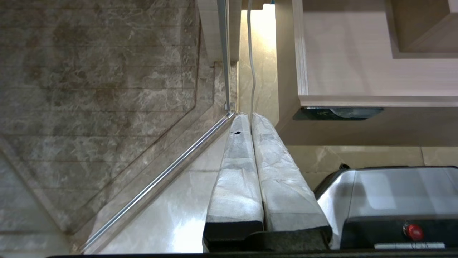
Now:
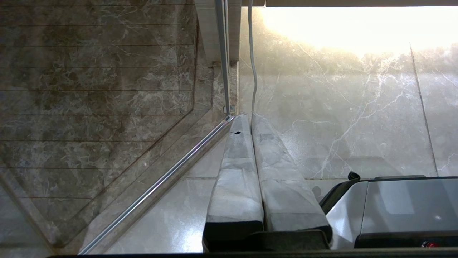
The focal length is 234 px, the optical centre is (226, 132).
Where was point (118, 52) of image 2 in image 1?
[124, 52]
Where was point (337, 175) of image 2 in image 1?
[331, 168]
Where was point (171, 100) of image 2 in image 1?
[175, 97]
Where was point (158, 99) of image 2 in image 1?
[162, 96]
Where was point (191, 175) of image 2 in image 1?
[193, 168]
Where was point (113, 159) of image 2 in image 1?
[120, 153]
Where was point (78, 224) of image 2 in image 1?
[87, 213]
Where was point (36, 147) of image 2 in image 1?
[47, 141]
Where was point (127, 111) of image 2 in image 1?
[133, 108]
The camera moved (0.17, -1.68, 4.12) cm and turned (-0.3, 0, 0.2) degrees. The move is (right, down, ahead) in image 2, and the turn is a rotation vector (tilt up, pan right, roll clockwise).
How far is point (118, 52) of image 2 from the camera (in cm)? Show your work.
In image 1: (124, 52)
Lens distortion: small
Without the rotation = (124, 52) rotated by (0.3, 0, -0.2) degrees = (124, 51)
Parallax in x = 124 - 118 = 6 px, too small to triangulate
Estimated depth ≈ 75.9 cm
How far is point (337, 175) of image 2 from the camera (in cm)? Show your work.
In image 1: (331, 168)
Lens distortion: small
Without the rotation = (331, 168) rotated by (0.3, 0, -0.2) degrees = (331, 166)
Parallax in y = 166 - 175 = -9 px, too small to triangulate
Estimated depth ≈ 66.1 cm
